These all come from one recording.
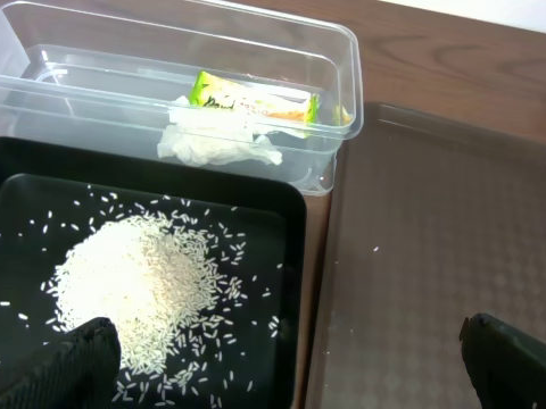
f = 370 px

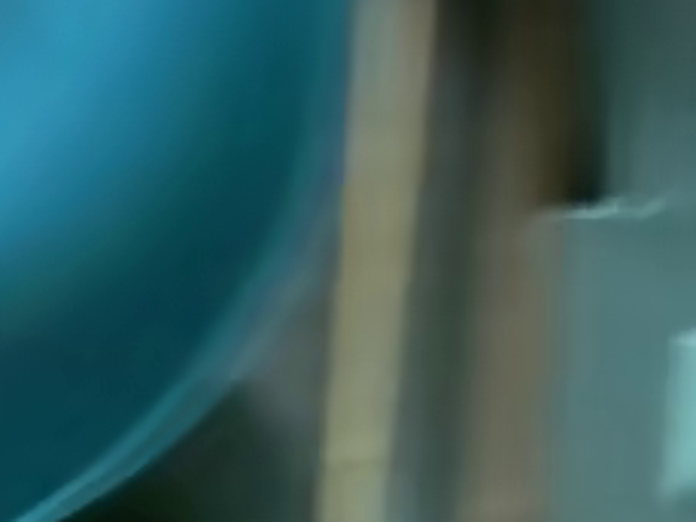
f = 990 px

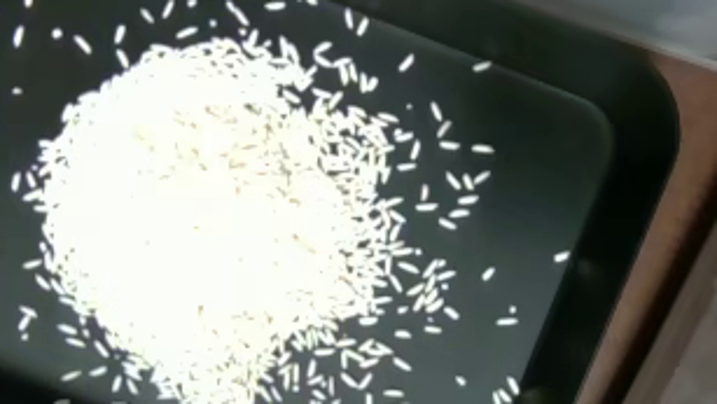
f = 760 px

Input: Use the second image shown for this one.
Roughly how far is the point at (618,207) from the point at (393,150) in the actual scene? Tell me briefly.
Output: Estimated: 10.5 centimeters.
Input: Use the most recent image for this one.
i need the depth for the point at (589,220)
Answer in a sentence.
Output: It's roughly 24.4 centimeters from the lens.
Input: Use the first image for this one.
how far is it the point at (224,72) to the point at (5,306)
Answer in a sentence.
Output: That's roughly 28.4 centimeters.
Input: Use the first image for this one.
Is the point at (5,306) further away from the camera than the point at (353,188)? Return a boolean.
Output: false
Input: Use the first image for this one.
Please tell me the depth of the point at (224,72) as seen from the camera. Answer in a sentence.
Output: The depth is 39.1 centimeters.
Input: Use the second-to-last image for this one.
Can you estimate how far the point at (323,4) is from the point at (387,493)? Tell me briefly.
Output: Approximately 15.5 centimeters.
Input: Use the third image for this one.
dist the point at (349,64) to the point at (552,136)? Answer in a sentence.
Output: I'd say 7.1 centimeters.
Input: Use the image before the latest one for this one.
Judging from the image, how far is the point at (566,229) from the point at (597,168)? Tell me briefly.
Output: 2.5 centimeters
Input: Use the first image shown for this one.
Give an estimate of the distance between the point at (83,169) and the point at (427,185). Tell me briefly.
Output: 33.5 centimeters
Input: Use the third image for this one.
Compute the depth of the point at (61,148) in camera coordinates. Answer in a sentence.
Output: I'd estimate 26.7 centimeters.
